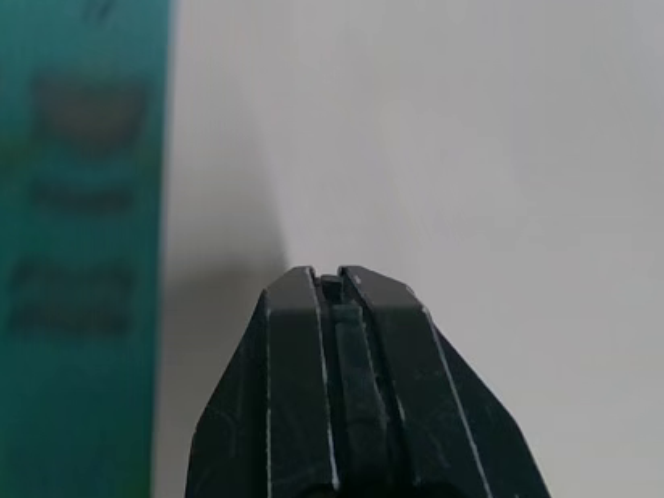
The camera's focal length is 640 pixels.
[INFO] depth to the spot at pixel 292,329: 7 cm
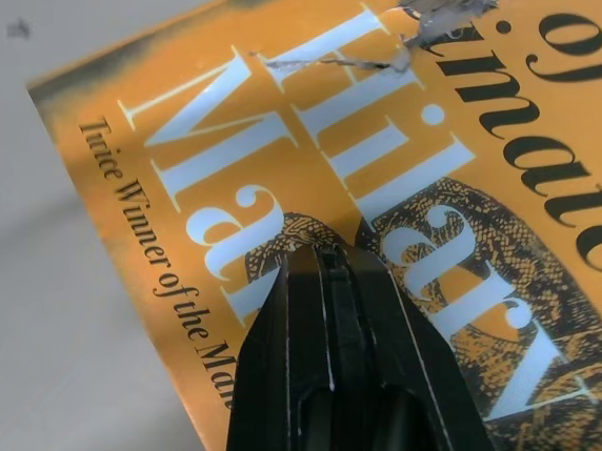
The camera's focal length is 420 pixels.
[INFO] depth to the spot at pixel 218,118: 12 cm
